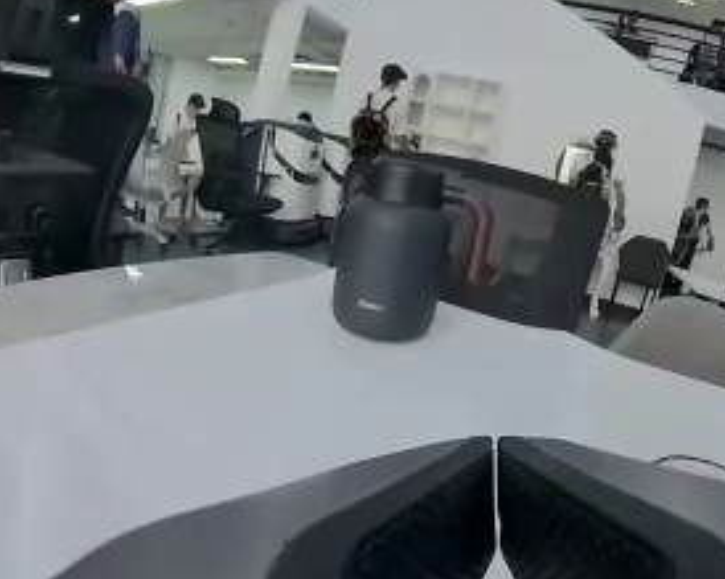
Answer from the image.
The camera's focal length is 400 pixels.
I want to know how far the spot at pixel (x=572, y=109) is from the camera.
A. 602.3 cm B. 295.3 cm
B

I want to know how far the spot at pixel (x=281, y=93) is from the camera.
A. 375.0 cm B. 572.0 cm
A

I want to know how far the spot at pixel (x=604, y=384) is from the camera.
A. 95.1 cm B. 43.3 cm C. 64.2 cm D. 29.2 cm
B

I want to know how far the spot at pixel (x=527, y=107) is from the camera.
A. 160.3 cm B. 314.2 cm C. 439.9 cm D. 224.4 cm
B

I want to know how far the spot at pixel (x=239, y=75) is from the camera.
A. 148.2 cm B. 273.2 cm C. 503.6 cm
C

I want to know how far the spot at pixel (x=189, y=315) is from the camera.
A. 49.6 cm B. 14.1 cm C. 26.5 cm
A

